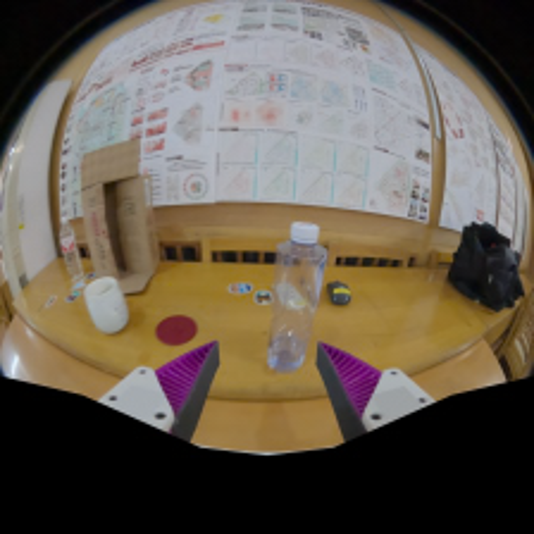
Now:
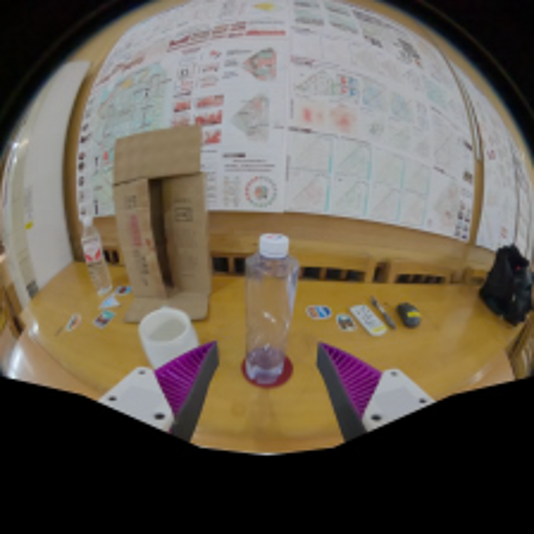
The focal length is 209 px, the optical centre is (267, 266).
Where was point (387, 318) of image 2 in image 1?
[311, 294]
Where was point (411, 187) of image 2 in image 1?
[345, 169]
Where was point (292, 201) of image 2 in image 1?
[223, 192]
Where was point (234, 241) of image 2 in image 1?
[179, 232]
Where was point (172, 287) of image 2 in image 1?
[125, 270]
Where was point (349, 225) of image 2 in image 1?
[280, 210]
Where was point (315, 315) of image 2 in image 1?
[236, 291]
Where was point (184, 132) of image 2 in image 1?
[128, 145]
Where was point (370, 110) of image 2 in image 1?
[298, 101]
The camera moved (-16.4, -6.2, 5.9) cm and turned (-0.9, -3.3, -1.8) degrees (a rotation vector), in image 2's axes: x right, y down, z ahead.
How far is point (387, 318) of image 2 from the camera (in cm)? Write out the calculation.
Same point in image 1: (311, 294)
Lens distortion: too large to triangulate
Depth: about 44.7 cm
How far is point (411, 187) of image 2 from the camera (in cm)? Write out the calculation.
Same point in image 1: (345, 169)
Lens distortion: too large to triangulate
Depth: about 51.0 cm
